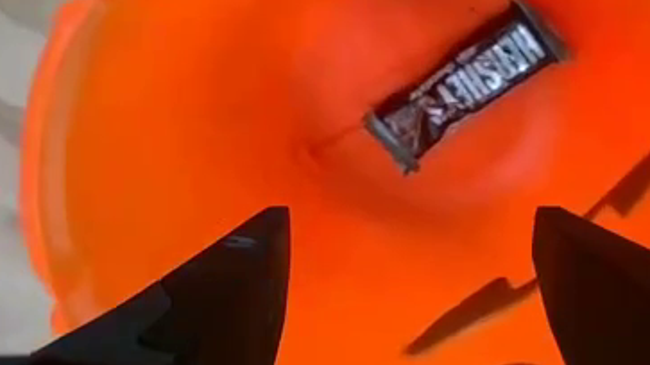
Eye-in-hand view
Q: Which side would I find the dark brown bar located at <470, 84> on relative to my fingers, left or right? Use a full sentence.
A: Horizontally, the dark brown bar located at <470, 84> is offset from the gripper to the right.
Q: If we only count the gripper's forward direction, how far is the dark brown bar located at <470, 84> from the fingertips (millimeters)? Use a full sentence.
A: Moving straight along its axis, the tool tip reaches the level of the dark brown bar located at <470, 84> after 129 mm.
